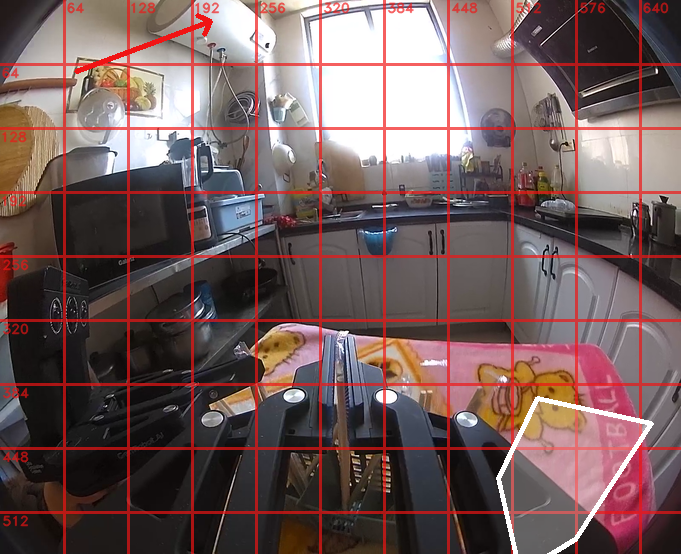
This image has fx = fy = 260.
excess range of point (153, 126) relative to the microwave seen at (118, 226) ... 41.6 centimeters.
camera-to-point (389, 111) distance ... 163.3 centimeters.
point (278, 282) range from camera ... 148.5 centimeters.
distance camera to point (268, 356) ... 56.5 centimeters.
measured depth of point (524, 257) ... 102.0 centimeters.
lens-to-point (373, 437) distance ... 6.5 centimeters.
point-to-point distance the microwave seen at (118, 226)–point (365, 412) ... 68.4 centimeters.
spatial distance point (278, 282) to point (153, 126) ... 113.4 centimeters.
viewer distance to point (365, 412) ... 7.6 centimeters.
